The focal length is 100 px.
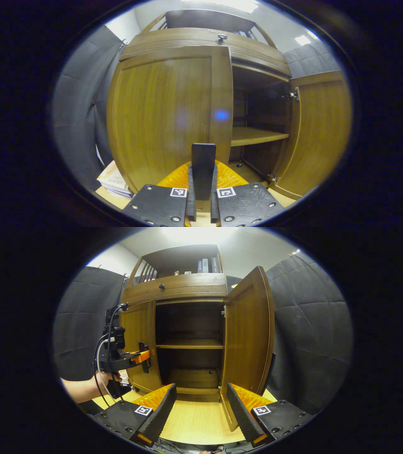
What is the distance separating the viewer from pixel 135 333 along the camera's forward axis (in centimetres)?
34.9

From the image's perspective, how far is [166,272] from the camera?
24.30 inches

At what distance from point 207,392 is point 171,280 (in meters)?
0.656

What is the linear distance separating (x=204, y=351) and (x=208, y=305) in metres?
0.426

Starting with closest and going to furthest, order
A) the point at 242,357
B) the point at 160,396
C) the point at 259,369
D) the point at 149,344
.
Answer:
1. the point at 160,396
2. the point at 259,369
3. the point at 242,357
4. the point at 149,344

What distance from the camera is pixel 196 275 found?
350 mm

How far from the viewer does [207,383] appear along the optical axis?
0.568 metres

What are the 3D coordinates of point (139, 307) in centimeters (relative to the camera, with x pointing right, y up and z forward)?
(-25.0, 15.9, 32.1)

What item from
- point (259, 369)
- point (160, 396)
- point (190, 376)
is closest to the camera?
point (160, 396)

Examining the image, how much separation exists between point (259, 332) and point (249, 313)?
0.183 ft

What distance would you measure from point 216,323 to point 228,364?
42.1cm

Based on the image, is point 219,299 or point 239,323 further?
point 219,299

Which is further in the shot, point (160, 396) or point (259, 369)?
point (259, 369)

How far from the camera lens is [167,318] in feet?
2.292

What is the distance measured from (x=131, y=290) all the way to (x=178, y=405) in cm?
77.5

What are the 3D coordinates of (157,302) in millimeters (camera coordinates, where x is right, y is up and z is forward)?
(-196, 200, 383)

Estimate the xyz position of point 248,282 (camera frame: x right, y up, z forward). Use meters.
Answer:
(0.089, 0.132, 0.146)

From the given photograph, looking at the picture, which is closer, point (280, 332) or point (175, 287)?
point (175, 287)

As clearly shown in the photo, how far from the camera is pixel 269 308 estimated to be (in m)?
0.105

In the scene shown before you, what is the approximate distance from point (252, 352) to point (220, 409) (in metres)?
0.477

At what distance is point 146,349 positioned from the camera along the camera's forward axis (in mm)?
334

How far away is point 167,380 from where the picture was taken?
584 mm

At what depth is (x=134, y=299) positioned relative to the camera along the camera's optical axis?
37.2 centimetres
